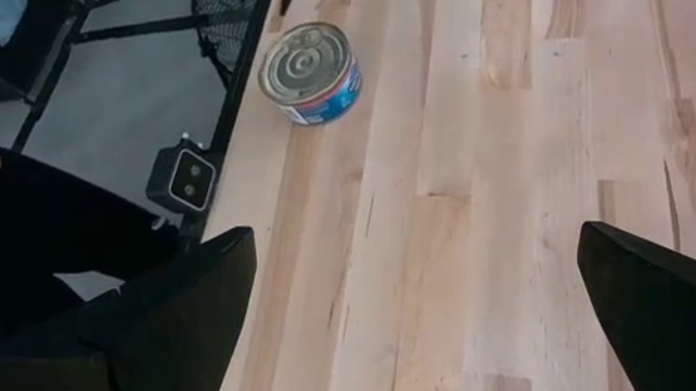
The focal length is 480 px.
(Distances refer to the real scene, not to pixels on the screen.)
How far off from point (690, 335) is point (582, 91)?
0.327 metres

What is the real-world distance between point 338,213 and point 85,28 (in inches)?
89.40

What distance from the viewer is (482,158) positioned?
366 millimetres

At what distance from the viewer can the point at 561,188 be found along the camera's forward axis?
335 mm

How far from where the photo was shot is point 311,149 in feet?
1.403

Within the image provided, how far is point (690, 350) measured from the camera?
73mm

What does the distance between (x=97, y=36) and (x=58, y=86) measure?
272 millimetres

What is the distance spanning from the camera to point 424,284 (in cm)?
34.5

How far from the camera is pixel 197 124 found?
5.525ft

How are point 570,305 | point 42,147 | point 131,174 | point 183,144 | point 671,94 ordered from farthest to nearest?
1. point 42,147
2. point 131,174
3. point 183,144
4. point 671,94
5. point 570,305

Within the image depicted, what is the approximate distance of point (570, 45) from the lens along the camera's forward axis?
14.78 inches

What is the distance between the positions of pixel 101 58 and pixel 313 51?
1.965 metres

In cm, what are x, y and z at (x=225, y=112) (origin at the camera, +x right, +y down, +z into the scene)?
(-12.0, -8.3, 48.4)

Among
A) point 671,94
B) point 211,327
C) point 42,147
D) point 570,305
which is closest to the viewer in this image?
point 211,327

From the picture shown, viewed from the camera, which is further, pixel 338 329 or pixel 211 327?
pixel 338 329

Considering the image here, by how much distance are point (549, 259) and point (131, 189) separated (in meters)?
1.599

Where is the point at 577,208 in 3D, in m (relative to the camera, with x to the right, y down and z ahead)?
(0.159, 0.009, 0.325)

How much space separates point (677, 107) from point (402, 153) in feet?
0.671

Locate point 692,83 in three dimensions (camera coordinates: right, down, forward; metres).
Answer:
(0.250, -0.080, 0.328)

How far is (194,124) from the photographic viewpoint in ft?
5.544

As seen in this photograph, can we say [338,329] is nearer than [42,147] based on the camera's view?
Yes

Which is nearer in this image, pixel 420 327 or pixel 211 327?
pixel 211 327

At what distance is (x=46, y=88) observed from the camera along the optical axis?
82.93 inches
